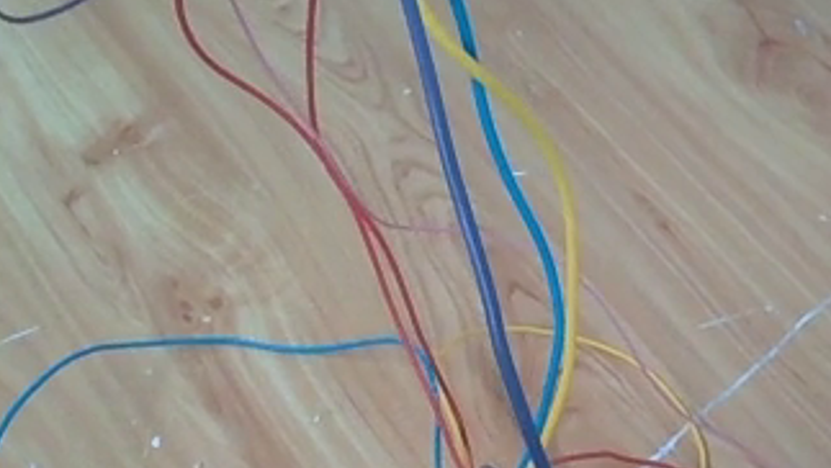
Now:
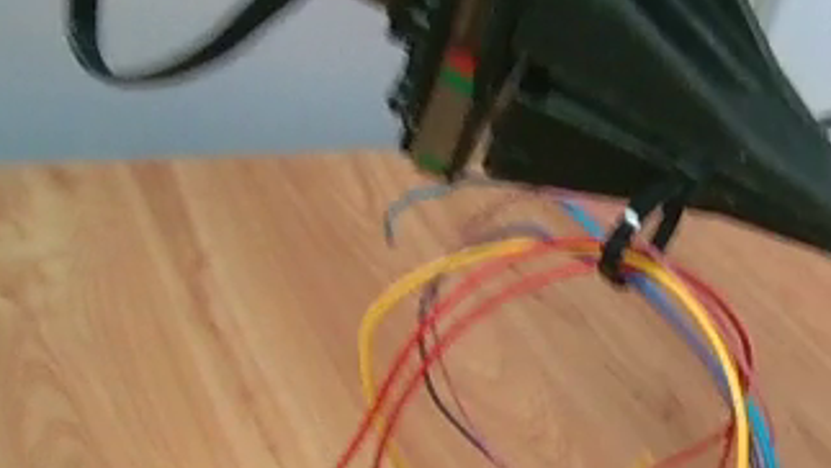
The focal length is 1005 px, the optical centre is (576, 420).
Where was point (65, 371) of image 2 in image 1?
out of view
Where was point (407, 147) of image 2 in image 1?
moved
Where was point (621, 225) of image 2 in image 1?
moved
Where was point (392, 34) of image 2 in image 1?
moved
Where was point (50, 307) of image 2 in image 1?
out of view
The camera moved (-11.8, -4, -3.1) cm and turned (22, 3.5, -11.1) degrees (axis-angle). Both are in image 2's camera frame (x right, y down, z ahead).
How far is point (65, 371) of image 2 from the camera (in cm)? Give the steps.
Match in image 1: out of view, so can't triangulate
Depth by eye ≈ 46.1 cm
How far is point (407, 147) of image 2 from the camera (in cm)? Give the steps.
Match in image 1: it moved, so can't triangulate
Depth by eye ≈ 22.3 cm
